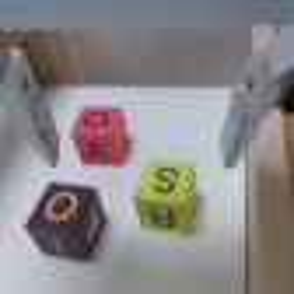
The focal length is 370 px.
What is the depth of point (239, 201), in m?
0.261
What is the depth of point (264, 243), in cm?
16.5
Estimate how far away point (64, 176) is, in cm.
29.8
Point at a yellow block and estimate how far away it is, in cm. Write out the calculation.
Location: (162, 194)
Edges: (161, 226), (171, 163)
Size in the image = √((171 − 161)² + (226 − 163)²) = 64 px
True size ≈ 4.1 cm
Depth = focal length × true size ÷ size in the image = 370 × 4.1 ÷ 64 = 23.7 cm
